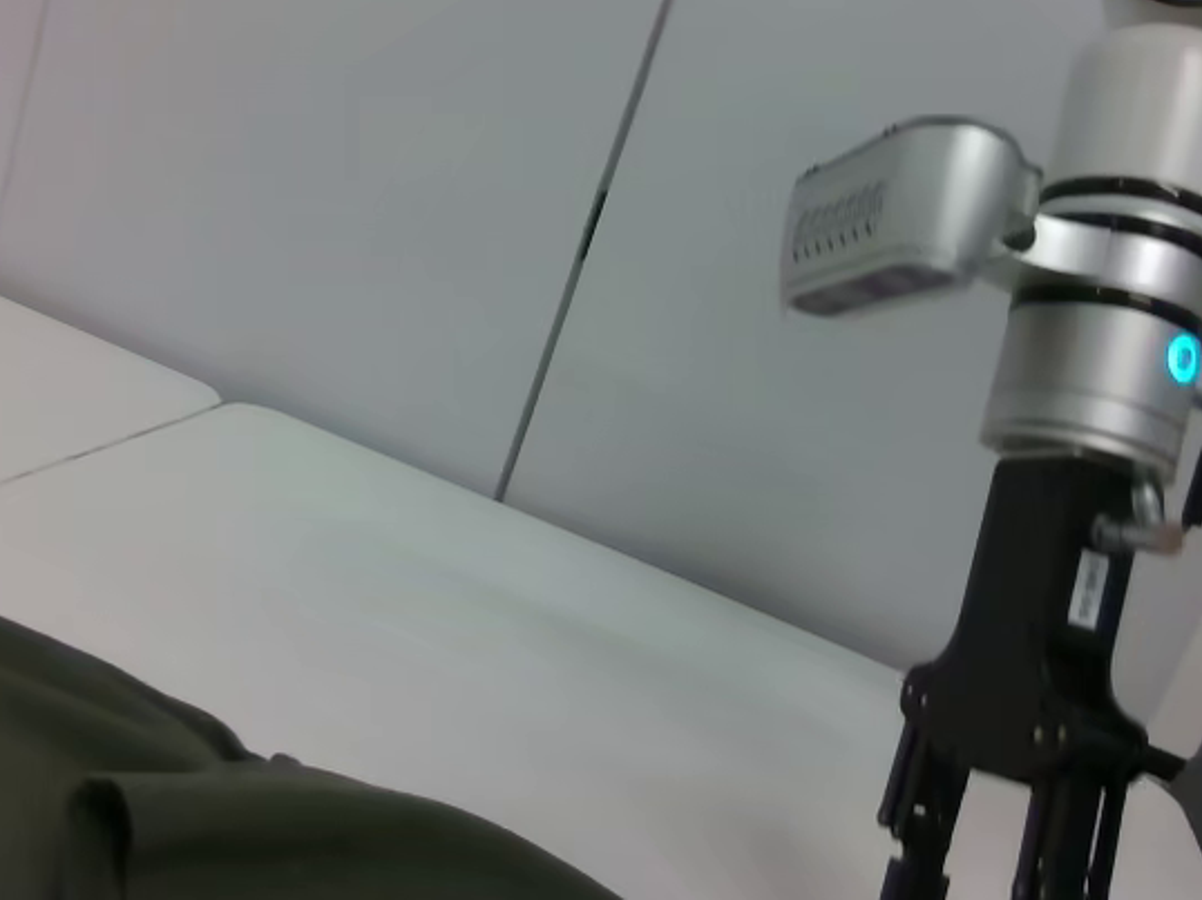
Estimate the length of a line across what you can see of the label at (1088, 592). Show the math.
Real size: about 2.2 cm
Opposite edges: (1081, 629), (1096, 552)
Size in the image = sqrt((1096 - 1081)^2 + (629 - 552)^2) = 78 px
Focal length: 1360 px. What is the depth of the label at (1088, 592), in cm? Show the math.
Depth = focal length * real size / size in the image = 1360 * 2.2 / 78 = 38.4 cm
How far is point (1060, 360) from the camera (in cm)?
39.6
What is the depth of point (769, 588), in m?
0.800
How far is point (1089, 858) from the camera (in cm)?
36.4
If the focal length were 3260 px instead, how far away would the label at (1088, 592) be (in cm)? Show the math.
Depth = focal length * real size / size in the image = 3260 * 2.2 / 78 = 91.9 cm
